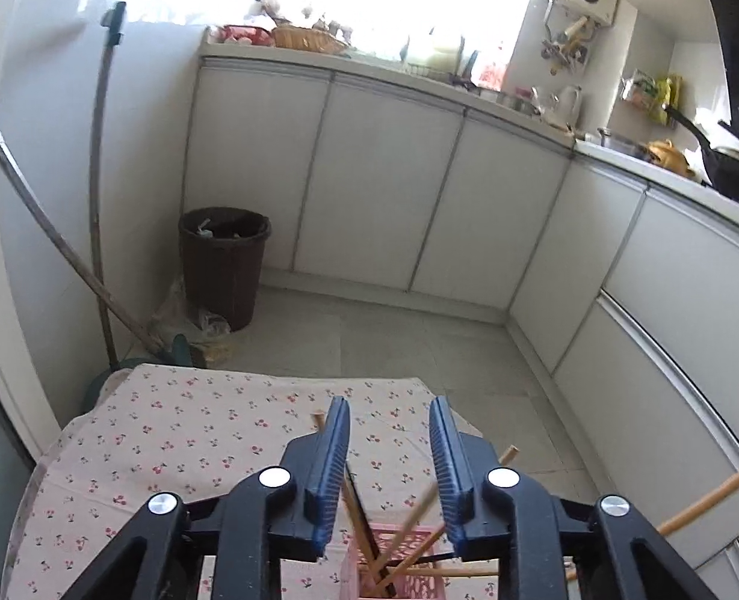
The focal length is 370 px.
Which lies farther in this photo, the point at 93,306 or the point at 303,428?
the point at 93,306

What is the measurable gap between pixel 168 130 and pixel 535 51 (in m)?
1.537

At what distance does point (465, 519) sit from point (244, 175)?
3.704 feet

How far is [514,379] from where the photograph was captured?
1137 mm

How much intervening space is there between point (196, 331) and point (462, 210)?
2.854 ft

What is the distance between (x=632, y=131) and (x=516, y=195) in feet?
2.453

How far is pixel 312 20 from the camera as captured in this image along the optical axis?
4.080ft

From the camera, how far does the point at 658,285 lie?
67.1 centimetres

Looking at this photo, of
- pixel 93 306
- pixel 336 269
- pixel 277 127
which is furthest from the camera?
pixel 336 269

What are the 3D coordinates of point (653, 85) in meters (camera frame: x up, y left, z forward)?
(0.917, -1.145, 0.998)

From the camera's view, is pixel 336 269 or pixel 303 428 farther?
pixel 336 269

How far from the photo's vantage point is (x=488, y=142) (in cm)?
103.3

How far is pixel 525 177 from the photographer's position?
3.585 feet

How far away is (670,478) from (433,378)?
0.713 m

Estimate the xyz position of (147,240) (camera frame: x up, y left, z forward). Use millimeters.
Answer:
(165, 595, 858)

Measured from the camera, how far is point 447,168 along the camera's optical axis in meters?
1.074

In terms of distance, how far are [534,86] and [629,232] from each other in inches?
39.71

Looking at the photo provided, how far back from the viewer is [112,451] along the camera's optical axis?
35.2 centimetres

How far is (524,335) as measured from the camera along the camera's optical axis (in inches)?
49.51

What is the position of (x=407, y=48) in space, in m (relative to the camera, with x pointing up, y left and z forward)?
(1.034, -0.139, 1.263)

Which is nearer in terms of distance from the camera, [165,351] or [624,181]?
[165,351]

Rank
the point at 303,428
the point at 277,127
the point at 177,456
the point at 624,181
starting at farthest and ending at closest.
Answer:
the point at 277,127 > the point at 624,181 > the point at 303,428 > the point at 177,456

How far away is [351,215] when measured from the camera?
3.719 ft
